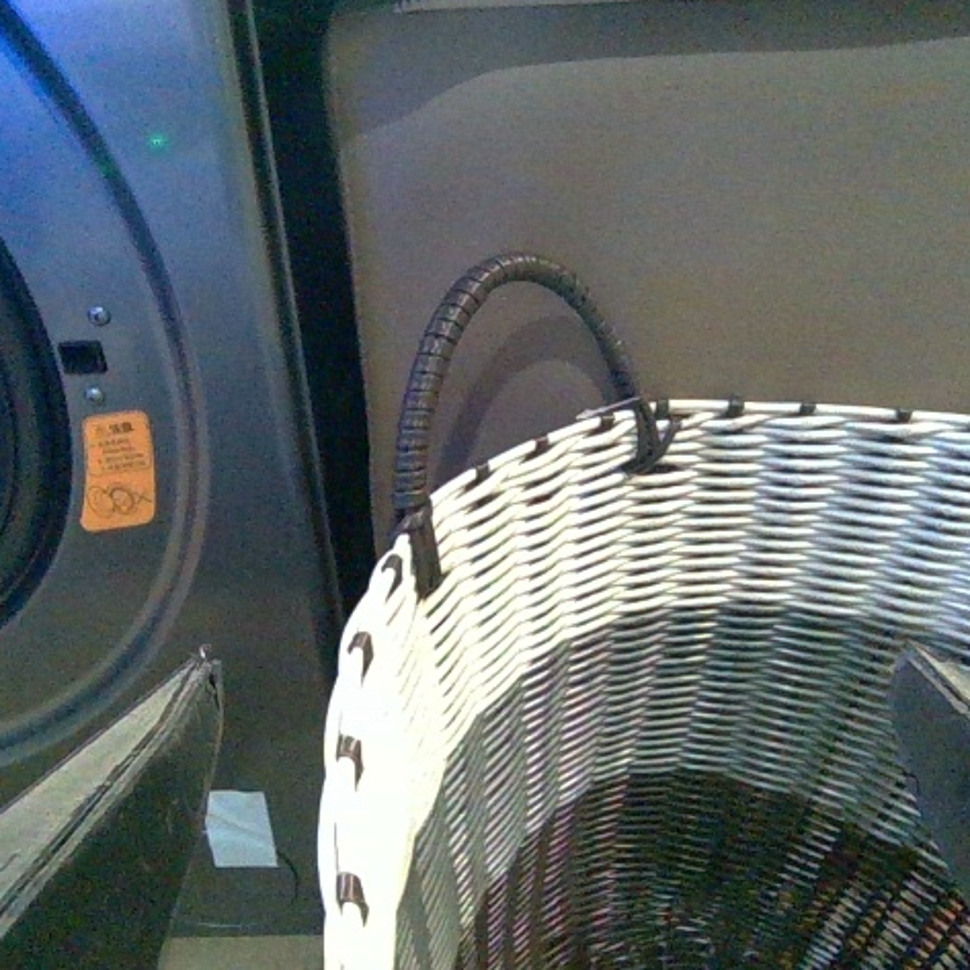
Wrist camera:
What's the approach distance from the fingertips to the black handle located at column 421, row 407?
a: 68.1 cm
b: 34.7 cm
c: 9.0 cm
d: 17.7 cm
d
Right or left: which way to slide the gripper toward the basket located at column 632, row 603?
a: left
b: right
b
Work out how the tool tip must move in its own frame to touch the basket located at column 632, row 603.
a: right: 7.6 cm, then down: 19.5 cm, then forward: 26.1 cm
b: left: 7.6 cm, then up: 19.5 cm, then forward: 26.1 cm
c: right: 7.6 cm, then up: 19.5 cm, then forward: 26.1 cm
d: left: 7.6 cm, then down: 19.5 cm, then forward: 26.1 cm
a
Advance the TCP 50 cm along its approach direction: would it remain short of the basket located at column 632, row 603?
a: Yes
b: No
b
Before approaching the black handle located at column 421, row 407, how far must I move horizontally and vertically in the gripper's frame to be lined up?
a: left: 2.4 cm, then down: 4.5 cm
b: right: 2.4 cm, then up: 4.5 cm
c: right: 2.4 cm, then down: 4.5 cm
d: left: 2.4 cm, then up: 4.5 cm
a
